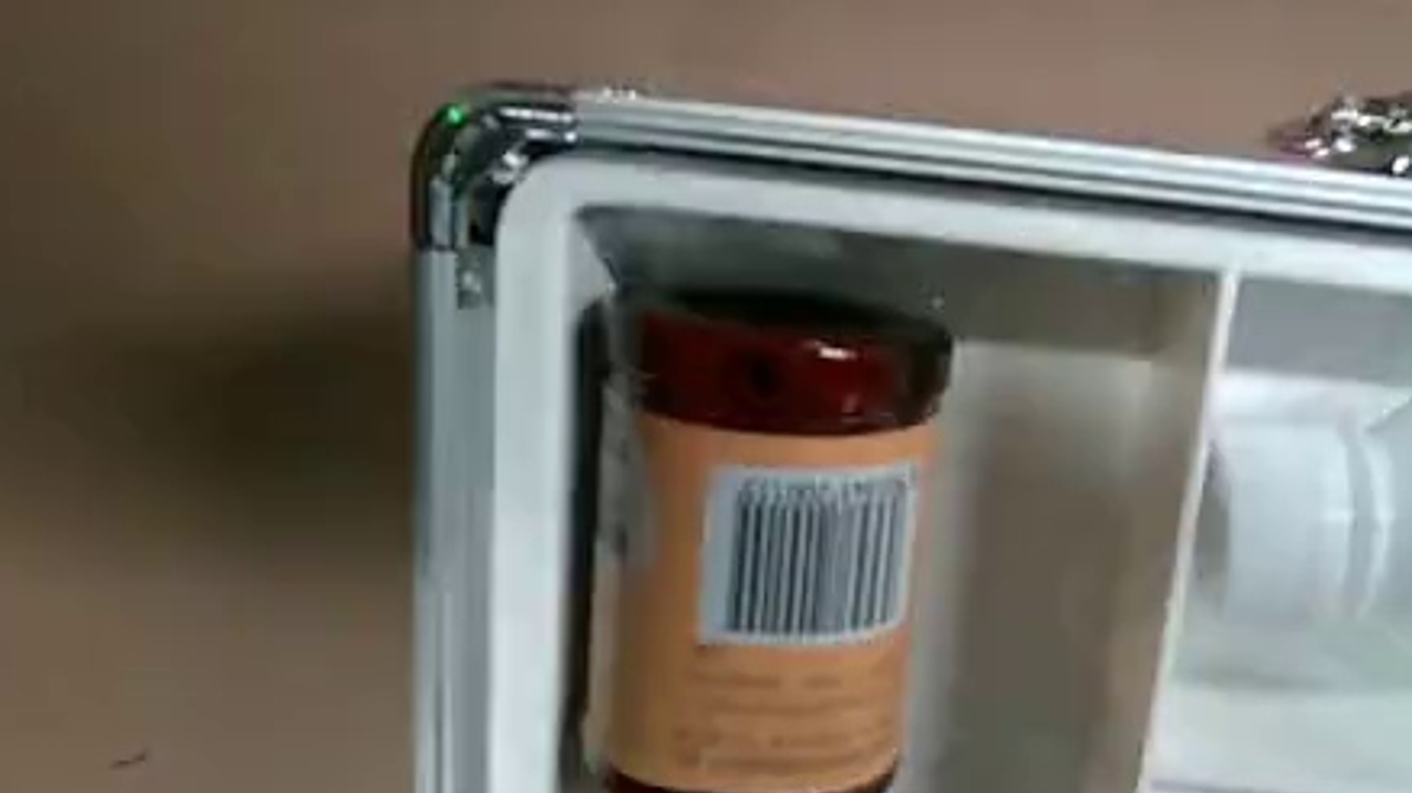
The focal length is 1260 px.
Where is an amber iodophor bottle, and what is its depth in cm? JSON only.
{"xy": [768, 423], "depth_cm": 14.2}
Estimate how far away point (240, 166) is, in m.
0.257
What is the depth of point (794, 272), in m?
0.163
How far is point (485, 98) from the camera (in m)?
0.139
